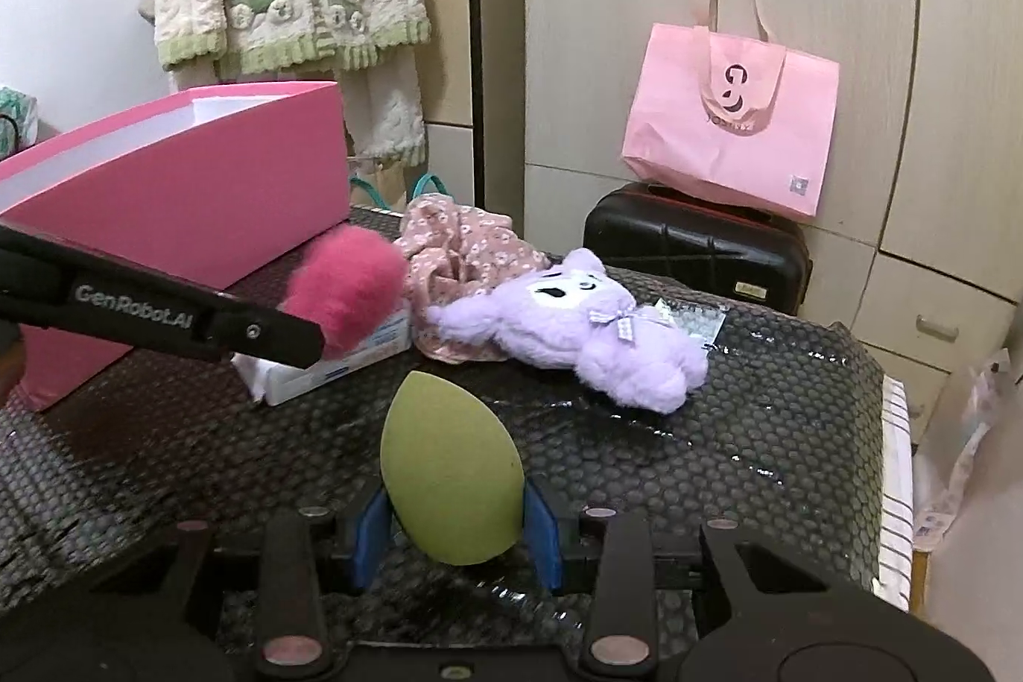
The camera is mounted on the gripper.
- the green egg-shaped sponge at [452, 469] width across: 3.3 cm
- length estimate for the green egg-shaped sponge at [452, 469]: 5.1 cm
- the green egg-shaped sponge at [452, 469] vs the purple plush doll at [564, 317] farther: The purple plush doll
